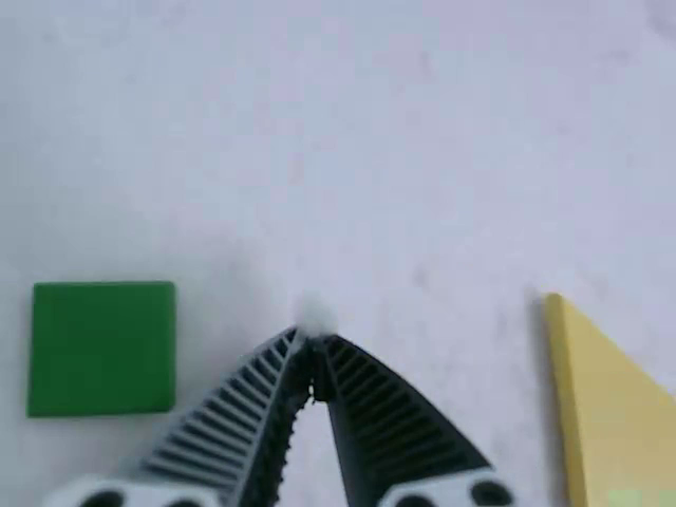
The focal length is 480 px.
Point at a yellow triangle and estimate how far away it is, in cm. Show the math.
Position in the image: (607, 400)
Opposite edges: (556, 407), (667, 392)
Apparent size = sqrt((667 - 556)**2 + (407 - 392)**2) = 112 px
Physical size ~ 3.4 cm
Distance from the camera = focal length * physical size / apparent size = 480 * 3.4 / 112 = 14.6 cm
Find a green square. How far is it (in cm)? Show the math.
Position in the image: (104, 346)
Opposite edges: (101, 282), (101, 414)
Apparent size = 414 - 282 = 132 px
Physical size ~ 3.5 cm
Distance from the camera = focal length * physical size / apparent size = 480 * 3.5 / 132 = 12.7 cm
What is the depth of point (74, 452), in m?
0.131
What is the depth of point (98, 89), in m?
0.154
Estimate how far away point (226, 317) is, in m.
0.144
